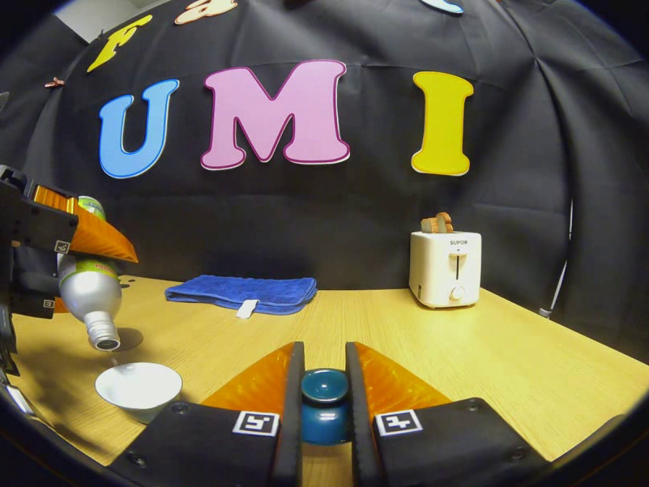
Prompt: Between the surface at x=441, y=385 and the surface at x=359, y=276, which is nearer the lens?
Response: The surface at x=441, y=385.

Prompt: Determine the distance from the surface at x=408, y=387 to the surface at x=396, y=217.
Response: Just about 23.1 inches.

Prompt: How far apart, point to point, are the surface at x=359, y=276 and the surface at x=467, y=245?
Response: About 12.8 inches apart.

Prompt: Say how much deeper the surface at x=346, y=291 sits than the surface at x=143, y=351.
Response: Roughly 16.2 inches.

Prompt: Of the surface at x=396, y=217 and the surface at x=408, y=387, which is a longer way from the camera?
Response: It would be the surface at x=396, y=217.

